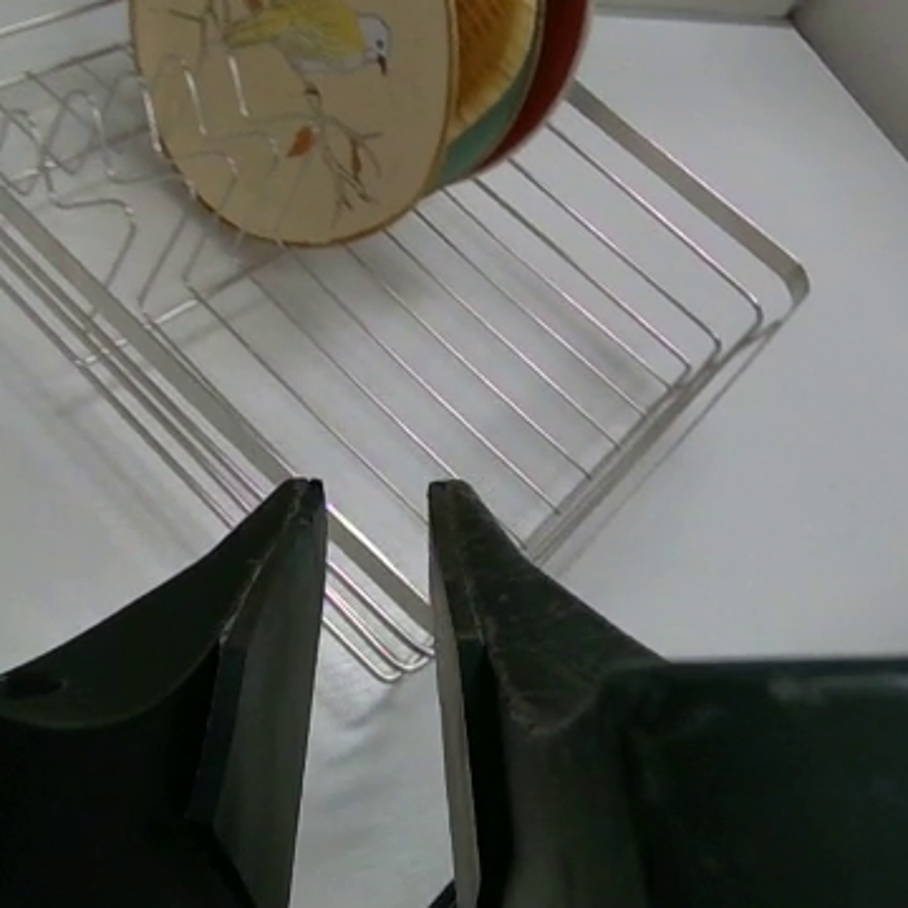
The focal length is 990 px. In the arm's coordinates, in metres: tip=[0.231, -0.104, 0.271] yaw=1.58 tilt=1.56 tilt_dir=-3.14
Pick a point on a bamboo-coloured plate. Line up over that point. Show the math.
Bamboo-coloured plate: pixel (293, 6)
Where the gripper would land: (157, 879)
Offset right in the image ≈ -0.007 m, after correcting for the viewing angle (in raw pixels, the point is right of the landing spot)
Offset up in the image ≈ 0.358 m
Image right, in the arm's axes = (cos(yaw), sin(yaw)) = (cos(1.58), sin(1.58)) = (-0.009, 1.000)
Image up, in the arm's axes = (-sin(yaw), cos(yaw)) = (-1.000, -0.009)
Move = offset right · image right + offset up · image up = -0.007 · (-0.009, 1.000) + 0.358 · (-1.000, -0.009) = (-0.358, -0.010) m
Goal = tip + move = (0.231, -0.104) + (-0.358, -0.010) = (-0.127, -0.114) m
Length of the move = √((-0.358)² + (-0.010)²) = 0.358 m
Lined up before moving (within 0.02 m)? 0.358 ≥ 0.02, so no
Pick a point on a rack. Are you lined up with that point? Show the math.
Rack: pixel (523, 341)
Where the gripper would land: (157, 879)
Offset right in the image ≈ 0.164 m
Offset up in the image ≈ 0.297 m
Image right, in the arm's axes = (cos(yaw), sin(yaw)) = (cos(1.58), sin(1.58)) = (-0.009, 1.000)
Image up, in the arm's axes = (-sin(yaw), cos(yaw)) = (-1.000, -0.009)
Move = offset right · image right + offset up · image up = 0.164 · (-0.009, 1.000) + 0.297 · (-1.000, -0.009) = (-0.298, 0.161) m
Goal = tip + move = (0.231, -0.104) + (-0.298, 0.161) = (-0.067, 0.057) m
Length of the move = √((-0.298)² + 0.161²) = 0.339 m
Lined up (within 0.02 m)? 0.339 ≥ 0.02, so no
